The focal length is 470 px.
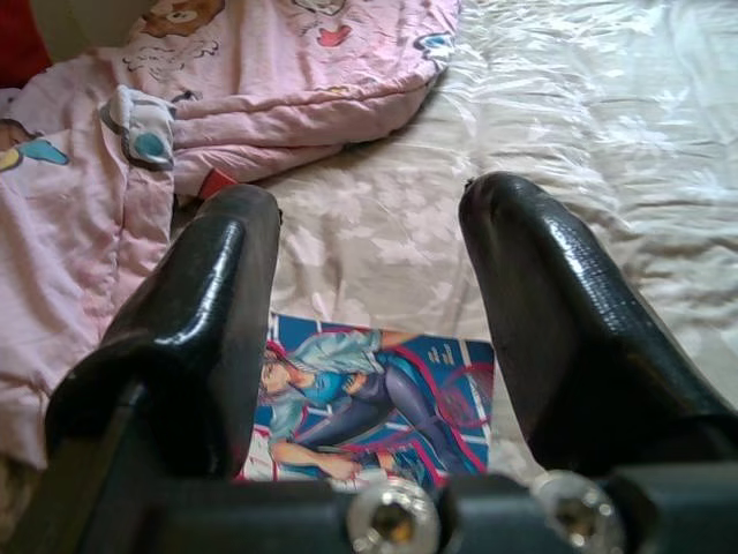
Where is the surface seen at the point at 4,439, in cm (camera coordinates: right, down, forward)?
(-25.5, 11.6, 32.2)

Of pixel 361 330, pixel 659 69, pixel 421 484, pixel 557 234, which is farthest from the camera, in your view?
pixel 659 69

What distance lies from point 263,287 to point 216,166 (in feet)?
1.49

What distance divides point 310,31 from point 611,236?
0.58m

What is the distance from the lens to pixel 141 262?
43.3 centimetres

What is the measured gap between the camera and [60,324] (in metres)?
0.37

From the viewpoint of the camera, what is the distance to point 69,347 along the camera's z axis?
36.5 centimetres

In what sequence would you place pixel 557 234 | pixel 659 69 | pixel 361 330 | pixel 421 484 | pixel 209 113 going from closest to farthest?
pixel 557 234 → pixel 421 484 → pixel 361 330 → pixel 209 113 → pixel 659 69

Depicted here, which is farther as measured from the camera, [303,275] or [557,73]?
[557,73]

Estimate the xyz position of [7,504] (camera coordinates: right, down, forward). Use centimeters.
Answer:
(-26.4, 16.9, 33.9)

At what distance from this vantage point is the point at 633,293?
0.06 m

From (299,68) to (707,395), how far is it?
0.71m

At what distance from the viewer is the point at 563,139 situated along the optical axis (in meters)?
0.56

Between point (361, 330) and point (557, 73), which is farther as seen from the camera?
point (557, 73)

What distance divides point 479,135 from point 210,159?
32.1 centimetres

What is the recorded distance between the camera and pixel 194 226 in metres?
0.07

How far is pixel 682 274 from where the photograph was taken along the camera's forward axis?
1.347ft

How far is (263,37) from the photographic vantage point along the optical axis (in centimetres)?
70.5

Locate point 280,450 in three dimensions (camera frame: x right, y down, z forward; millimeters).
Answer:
(-59, 120, 312)

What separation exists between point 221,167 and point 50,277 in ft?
0.64

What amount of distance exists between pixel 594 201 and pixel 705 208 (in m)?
0.11

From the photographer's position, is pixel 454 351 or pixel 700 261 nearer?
pixel 454 351

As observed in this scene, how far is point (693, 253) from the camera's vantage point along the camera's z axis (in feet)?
1.39
